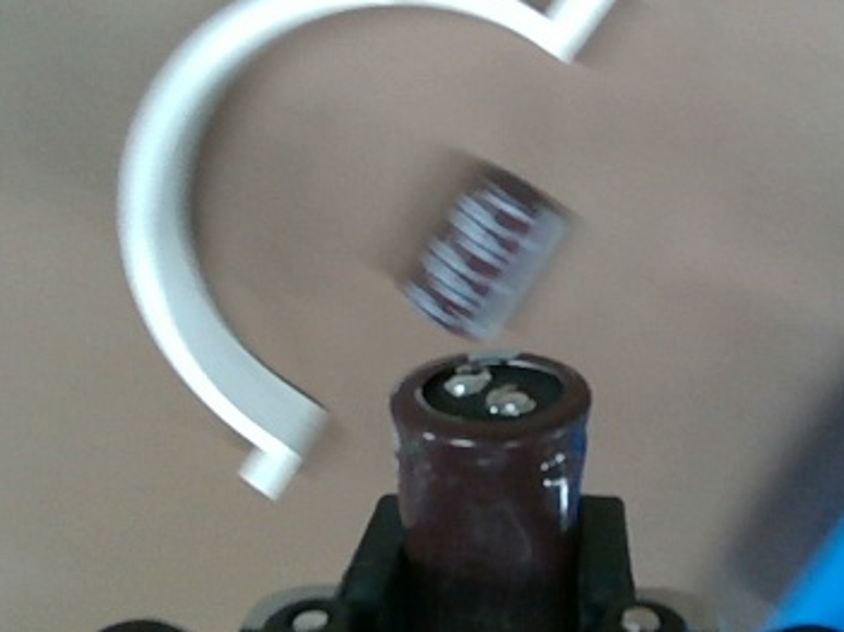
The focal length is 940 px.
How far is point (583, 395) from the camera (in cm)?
14.2
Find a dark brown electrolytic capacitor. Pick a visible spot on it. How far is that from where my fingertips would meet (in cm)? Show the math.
Where the fingertips would meet: at (497, 583), depth ~ 16.4 cm
Dark brown electrolytic capacitor: at (489, 448), depth ~ 13.0 cm
Ahead = object depth - fingertip depth = 13.0 - 16.4 = -3.4 cm
Right of the fingertips ~ 0.1 cm
Down from the fingertips ~ -3.2 cm
Total distance = sqrt(ahead**2 + right**2 + down**2) = sqrt((-3.4)**2 + 0.1**2 + (-3.2)**2) = 4.7 cm
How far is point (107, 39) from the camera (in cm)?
28.4
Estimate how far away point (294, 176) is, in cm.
29.7
